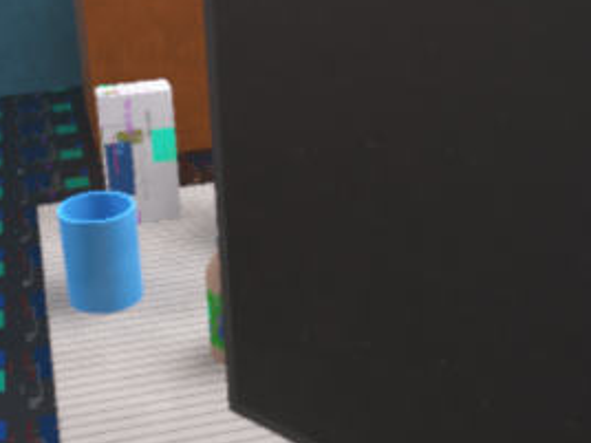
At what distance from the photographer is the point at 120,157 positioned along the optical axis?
114.5 cm

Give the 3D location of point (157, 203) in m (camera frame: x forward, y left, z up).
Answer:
(1.183, 0.169, 0.021)

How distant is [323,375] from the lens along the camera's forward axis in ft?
2.070

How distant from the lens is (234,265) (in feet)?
2.134

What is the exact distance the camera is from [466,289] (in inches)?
20.92

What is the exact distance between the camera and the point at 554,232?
48.4cm

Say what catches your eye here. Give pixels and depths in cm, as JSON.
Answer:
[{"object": "mug", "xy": [100, 252], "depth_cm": 96.3}, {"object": "box", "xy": [140, 148], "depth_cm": 114.8}]

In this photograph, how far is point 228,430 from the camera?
81.3 centimetres

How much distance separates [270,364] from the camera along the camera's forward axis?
2.172 feet

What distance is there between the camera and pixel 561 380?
51.2 centimetres
